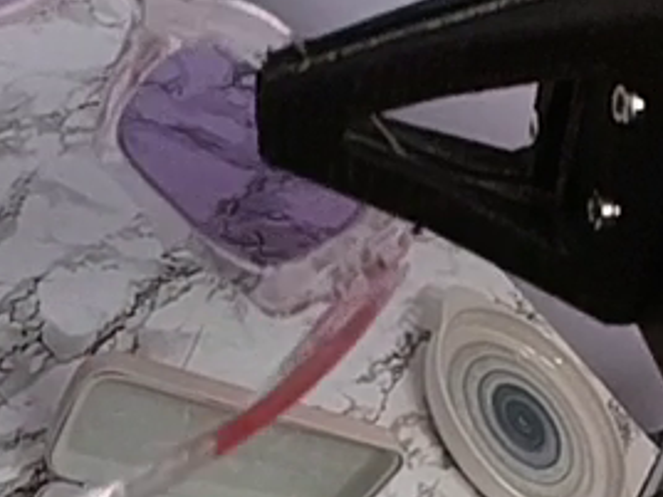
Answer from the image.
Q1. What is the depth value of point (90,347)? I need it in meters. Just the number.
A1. 0.428

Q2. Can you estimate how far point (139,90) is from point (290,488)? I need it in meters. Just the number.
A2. 0.284

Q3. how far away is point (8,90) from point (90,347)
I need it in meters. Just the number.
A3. 0.207

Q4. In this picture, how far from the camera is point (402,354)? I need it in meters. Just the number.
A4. 0.575

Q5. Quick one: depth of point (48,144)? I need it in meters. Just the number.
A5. 0.513

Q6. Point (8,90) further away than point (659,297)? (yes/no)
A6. Yes.

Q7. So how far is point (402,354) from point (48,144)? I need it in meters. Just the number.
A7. 0.277

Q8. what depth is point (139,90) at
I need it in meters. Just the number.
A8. 0.144

